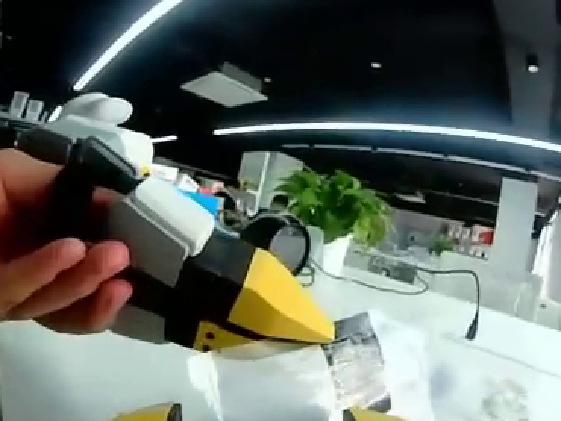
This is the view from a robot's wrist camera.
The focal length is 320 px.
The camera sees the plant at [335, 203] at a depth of 89.6 centimeters.
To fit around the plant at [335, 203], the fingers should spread 17.8 centimeters.
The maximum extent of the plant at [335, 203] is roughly 32.2 centimeters.
